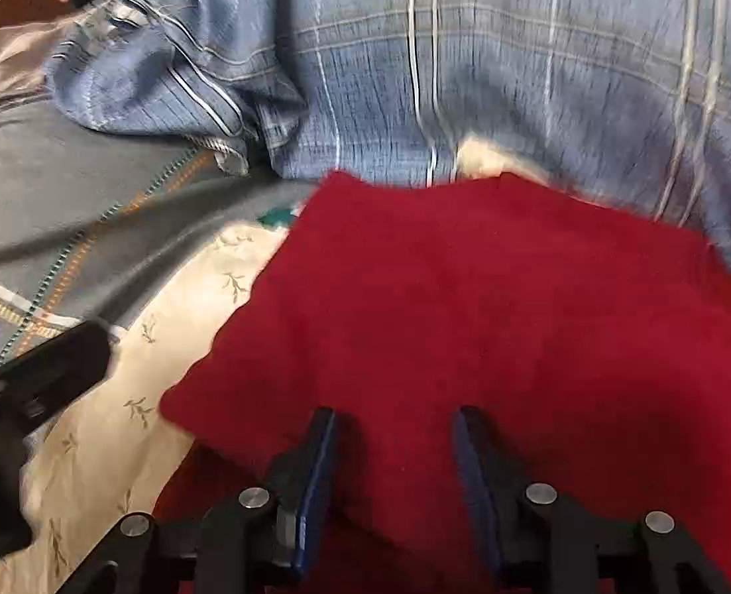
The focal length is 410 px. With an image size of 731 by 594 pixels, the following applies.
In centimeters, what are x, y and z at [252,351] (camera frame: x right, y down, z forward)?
(-3.7, 1.8, 12.9)

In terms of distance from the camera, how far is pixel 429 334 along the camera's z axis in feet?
0.41

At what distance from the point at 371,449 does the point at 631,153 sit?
180 millimetres

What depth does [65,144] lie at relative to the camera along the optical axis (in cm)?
21.3

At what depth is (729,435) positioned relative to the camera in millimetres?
88

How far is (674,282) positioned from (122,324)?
28.9 centimetres

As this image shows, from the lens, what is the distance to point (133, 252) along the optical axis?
0.755 feet

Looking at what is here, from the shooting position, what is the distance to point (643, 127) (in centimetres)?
14.9

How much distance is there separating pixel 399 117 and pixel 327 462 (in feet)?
0.69

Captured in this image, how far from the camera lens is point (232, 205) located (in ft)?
0.89

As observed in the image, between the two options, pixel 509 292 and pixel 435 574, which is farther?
pixel 509 292

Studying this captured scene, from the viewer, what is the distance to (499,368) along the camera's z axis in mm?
115

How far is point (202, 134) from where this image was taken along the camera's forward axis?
9.79 inches

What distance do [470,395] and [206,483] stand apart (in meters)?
0.09

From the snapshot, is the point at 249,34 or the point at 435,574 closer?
the point at 435,574

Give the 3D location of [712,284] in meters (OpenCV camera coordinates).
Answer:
(0.153, -0.008, 0.132)

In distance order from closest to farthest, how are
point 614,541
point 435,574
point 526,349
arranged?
point 614,541, point 435,574, point 526,349

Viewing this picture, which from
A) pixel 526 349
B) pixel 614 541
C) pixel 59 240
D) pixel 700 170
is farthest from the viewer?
pixel 59 240

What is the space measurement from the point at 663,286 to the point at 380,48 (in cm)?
19.6

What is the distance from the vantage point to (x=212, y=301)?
0.19 meters

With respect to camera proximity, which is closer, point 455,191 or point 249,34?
point 455,191

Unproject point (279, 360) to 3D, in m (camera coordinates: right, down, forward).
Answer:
(-0.027, 0.020, 0.127)

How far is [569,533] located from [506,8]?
0.21 meters
